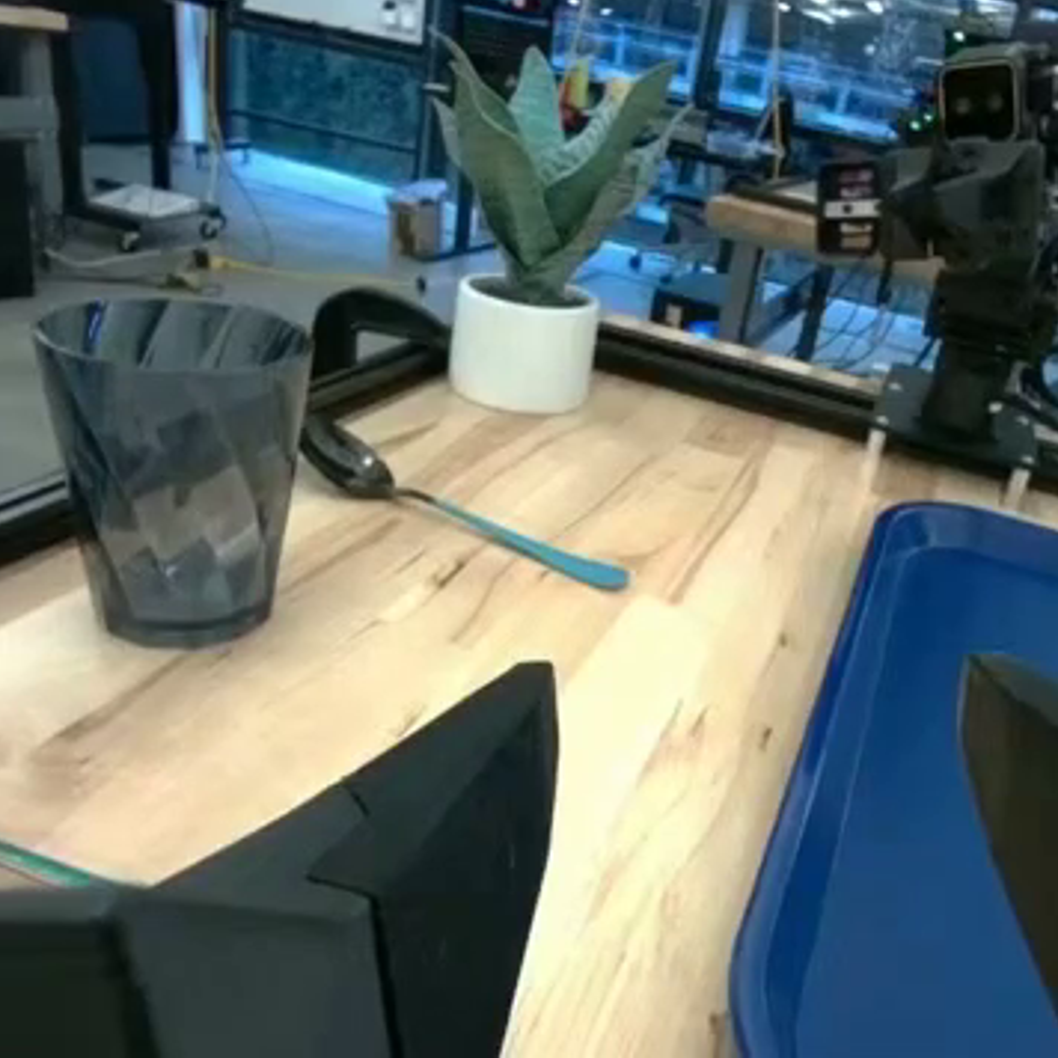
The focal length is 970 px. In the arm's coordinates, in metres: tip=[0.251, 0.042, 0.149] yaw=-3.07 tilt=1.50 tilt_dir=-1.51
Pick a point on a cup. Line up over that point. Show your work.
Cup: at (173, 375)
Spot straight below the gripper: below the picture
Offset right in the picture ≈ -0.168 m
Offset up in the picture ≈ 0.217 m
Picture right, in the arm's axes = (cos(yaw), sin(yaw)) = (cos(-3.07), sin(-3.07)) = (-0.997, -0.072)
Picture up, in the arm's axes = (-sin(yaw), cos(yaw)) = (0.072, -0.997)
Move = offset right × picture right + offset up × picture up = -0.168 × (-0.997, -0.072) + 0.217 × (0.072, -0.997) = (0.183, -0.204) m
Goal = tip + move = (0.251, 0.042) + (0.183, -0.204) = (0.434, -0.162) m
Length of the move = √(0.183² + (-0.204)²) = 0.274 m
Lined up before the move (within 0.02 m)? 0.274 ≥ 0.02, so no
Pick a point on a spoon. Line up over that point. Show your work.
Spoon: at (340, 453)
Spot straight below the gripper: below the picture
Offset right in the picture ≈ -0.161 m
Offset up in the picture ≈ 0.385 m
Picture right, in the arm's axes = (cos(yaw), sin(yaw)) = (cos(-3.07), sin(-3.07)) = (-0.997, -0.072)
Picture up, in the arm's axes = (-sin(yaw), cos(yaw)) = (0.072, -0.997)
Move = offset right × picture right + offset up × picture up = -0.161 × (-0.997, -0.072) + 0.385 × (0.072, -0.997) = (0.188, -0.372) m
Goal = tip + move = (0.251, 0.042) + (0.188, -0.372) = (0.439, -0.330) m
Length of the move = √(0.188² + (-0.372)²) = 0.417 m
Lined up before the move (within 0.02 m)? 0.417 ≥ 0.02, so no
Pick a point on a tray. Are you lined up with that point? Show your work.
Tray: at (881, 958)
Spot straight below the gripper: below the picture
Offset right in the picture ≈ 0.087 m
Offset up in the picture ≈ 0.121 m
Picture right, in the arm's axes = (cos(yaw), sin(yaw)) = (cos(-3.07), sin(-3.07)) = (-0.997, -0.072)
Picture up, in the arm's axes = (-sin(yaw), cos(yaw)) = (0.072, -0.997)
Move = offset right × picture right + offset up × picture up = 0.087 × (-0.997, -0.072) + 0.121 × (0.072, -0.997) = (-0.078, -0.127) m
Goal = tip + move = (0.251, 0.042) + (-0.078, -0.127) = (0.173, -0.085) m
Length of the move = √((-0.078)² + (-0.127)²) = 0.149 m
Lined up (within 0.02 m)? 0.149 ≥ 0.02, so no
